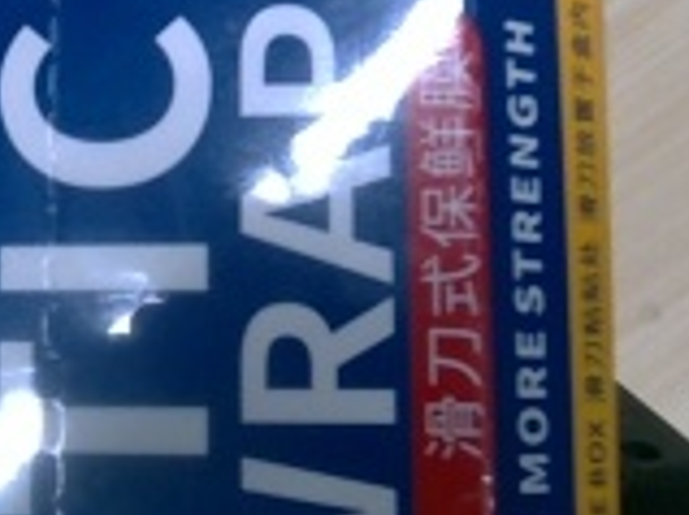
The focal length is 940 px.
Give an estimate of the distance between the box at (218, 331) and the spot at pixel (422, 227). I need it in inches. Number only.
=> 0.7
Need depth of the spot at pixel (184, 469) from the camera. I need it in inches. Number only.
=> 2.6
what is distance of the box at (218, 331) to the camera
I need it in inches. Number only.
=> 2.7
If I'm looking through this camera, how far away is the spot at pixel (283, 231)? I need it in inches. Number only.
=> 2.8
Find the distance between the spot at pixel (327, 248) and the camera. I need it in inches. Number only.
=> 2.8
